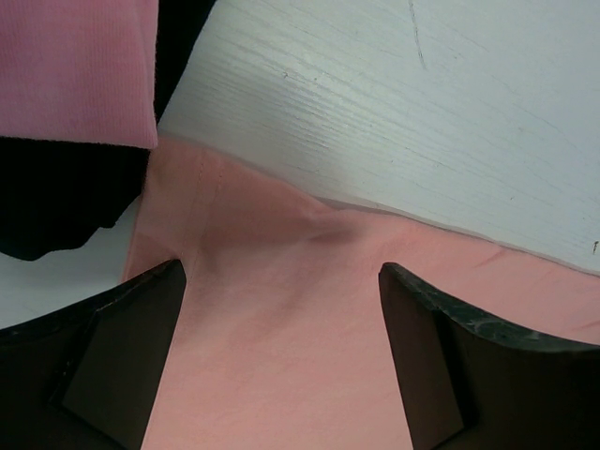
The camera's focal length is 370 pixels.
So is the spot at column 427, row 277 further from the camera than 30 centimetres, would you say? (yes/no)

No

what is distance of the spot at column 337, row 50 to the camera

The depth is 13.3 centimetres.

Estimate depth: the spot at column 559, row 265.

Looks like 21.9 centimetres.

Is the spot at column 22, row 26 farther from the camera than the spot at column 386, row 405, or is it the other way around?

I think the spot at column 386, row 405.

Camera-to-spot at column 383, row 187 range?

16.4 centimetres, roughly.

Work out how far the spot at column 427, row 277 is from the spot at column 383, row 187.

They're about 5.9 centimetres apart.

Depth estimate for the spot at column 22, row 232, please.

10.0 centimetres from the camera.

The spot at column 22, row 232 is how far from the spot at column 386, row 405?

Best guess: 22.1 centimetres.

